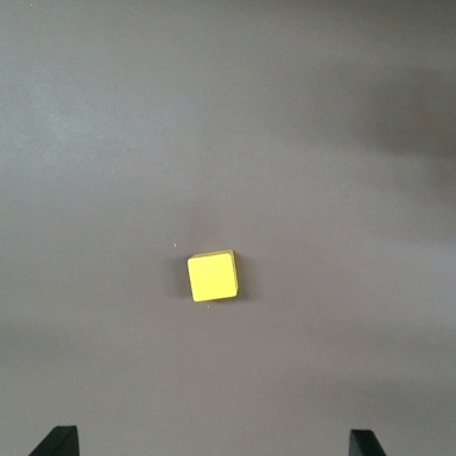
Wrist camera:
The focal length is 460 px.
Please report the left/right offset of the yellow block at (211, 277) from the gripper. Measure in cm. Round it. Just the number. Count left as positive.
3
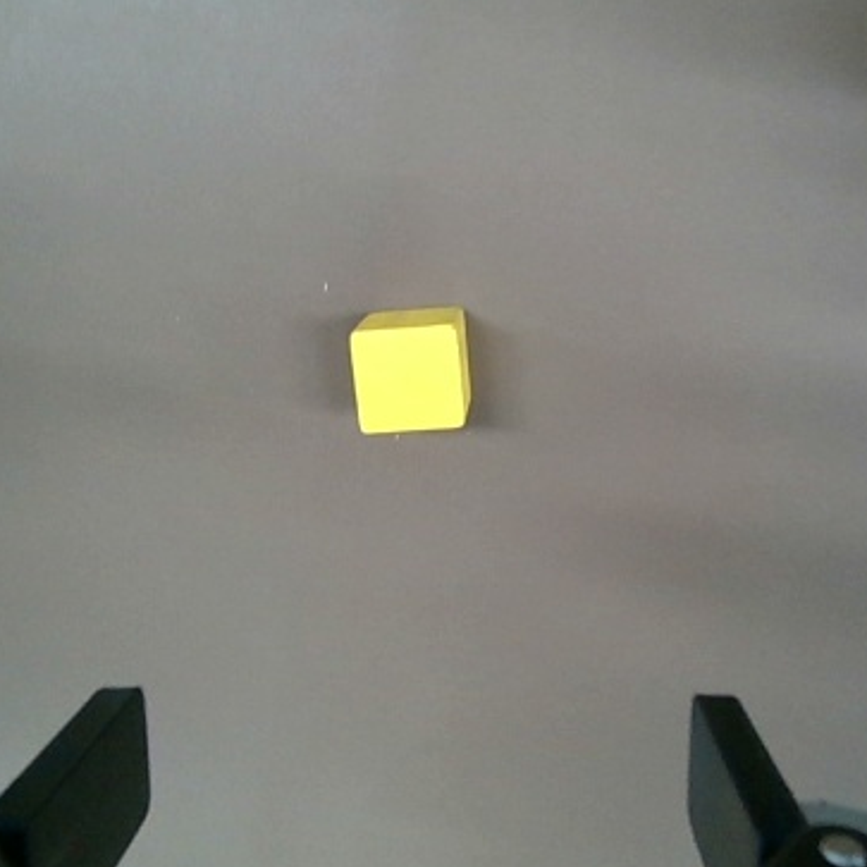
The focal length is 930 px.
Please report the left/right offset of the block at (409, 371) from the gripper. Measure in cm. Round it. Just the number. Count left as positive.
2
